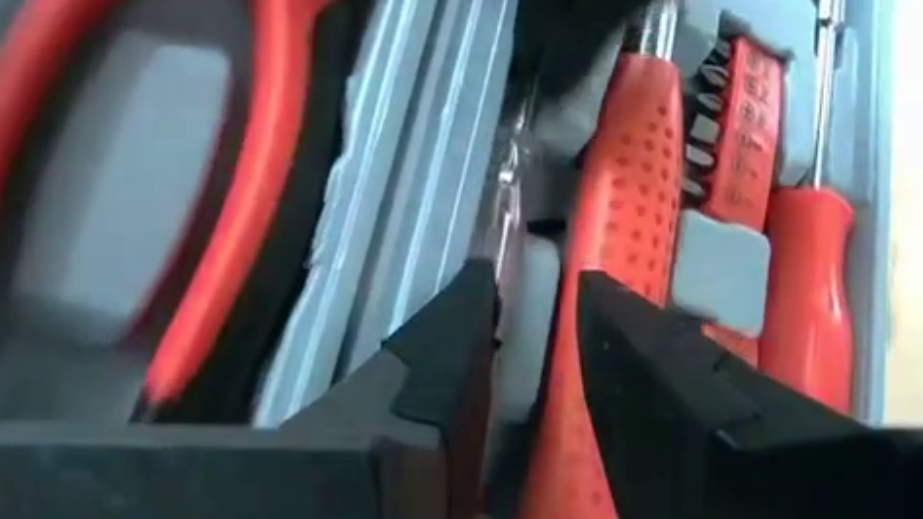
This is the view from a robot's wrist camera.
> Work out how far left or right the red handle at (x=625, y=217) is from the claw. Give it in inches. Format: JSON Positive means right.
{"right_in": 0.8}
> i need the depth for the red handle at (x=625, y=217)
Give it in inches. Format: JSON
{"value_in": 4.7}
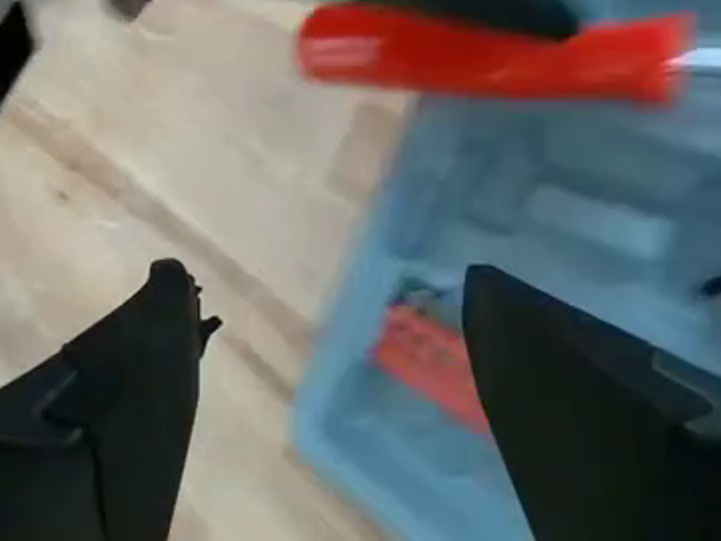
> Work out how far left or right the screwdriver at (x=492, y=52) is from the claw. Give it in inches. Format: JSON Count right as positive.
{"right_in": 1.3}
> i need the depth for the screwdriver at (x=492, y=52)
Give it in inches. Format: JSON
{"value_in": 5.4}
